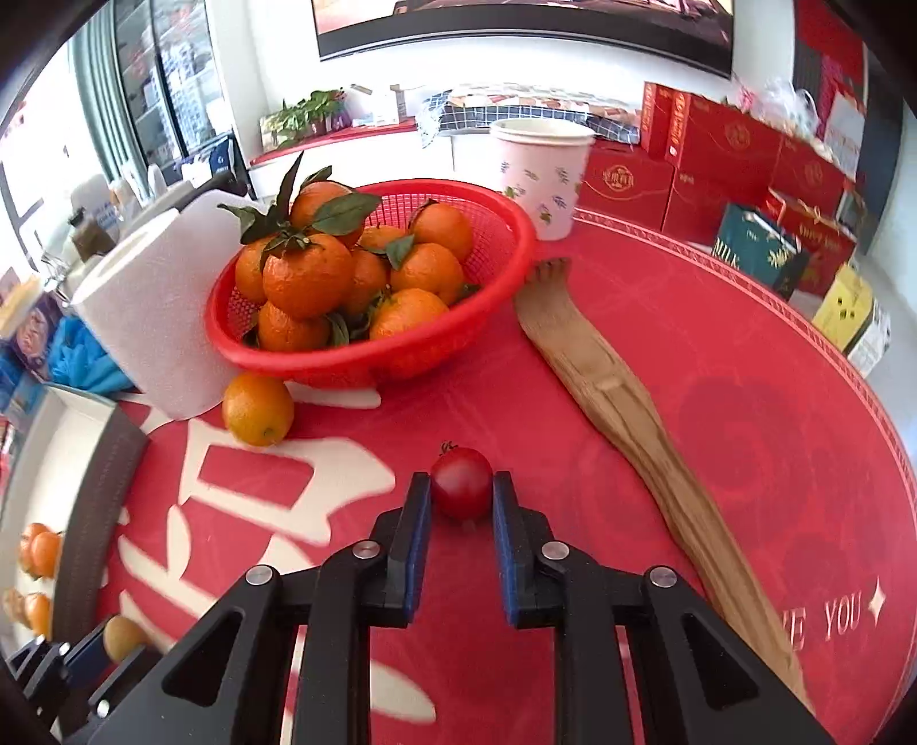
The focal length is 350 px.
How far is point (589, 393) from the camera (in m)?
0.14
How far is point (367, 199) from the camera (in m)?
0.15
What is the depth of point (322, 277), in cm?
12.9
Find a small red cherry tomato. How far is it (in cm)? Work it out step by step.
Location: (462, 482)
Edges: (458, 521), (462, 447)
Span in the image = sqrt((462 - 458)**2 + (521 - 447)**2) = 74 px
Actual span ~ 2.6 cm
Distance = focal length * actual span / span in the image = 350 * 2.6 / 74 = 12.3 cm
